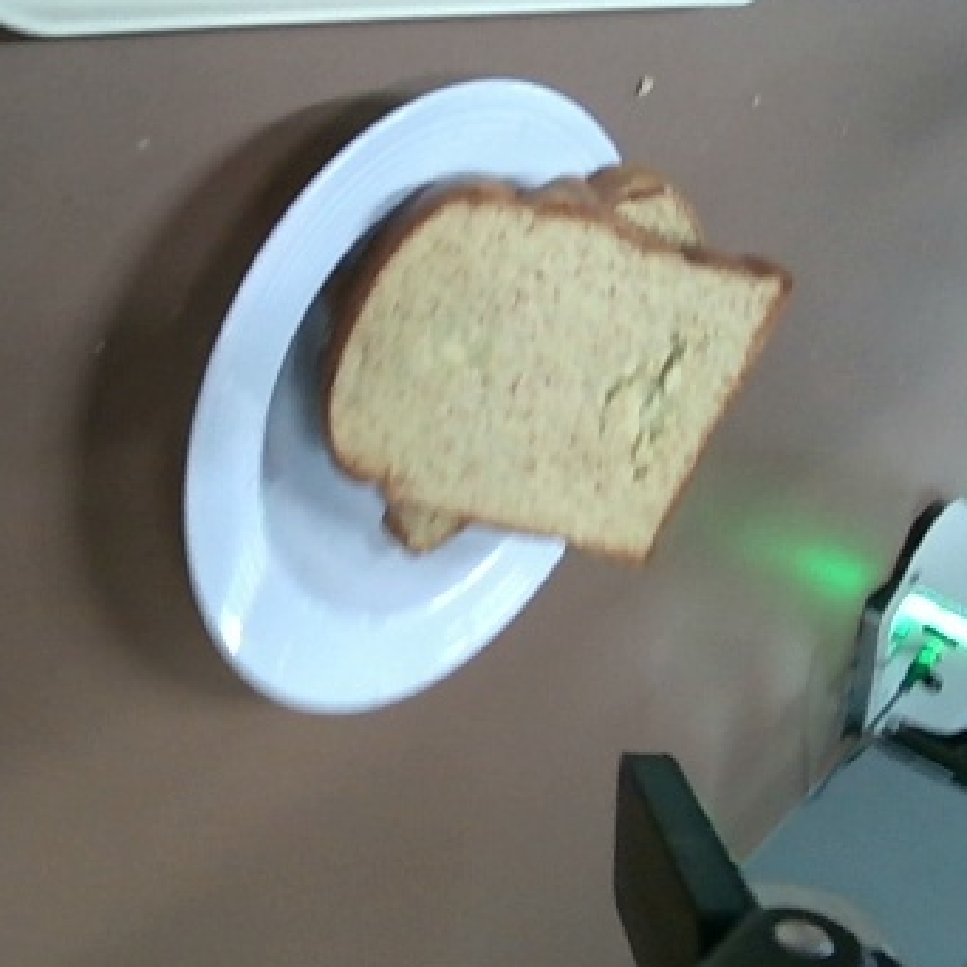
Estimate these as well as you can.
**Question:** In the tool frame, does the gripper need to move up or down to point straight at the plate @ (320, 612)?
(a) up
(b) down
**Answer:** b

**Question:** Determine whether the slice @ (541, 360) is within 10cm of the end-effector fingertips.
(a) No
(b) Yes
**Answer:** a

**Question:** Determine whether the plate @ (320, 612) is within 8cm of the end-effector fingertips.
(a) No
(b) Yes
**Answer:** a

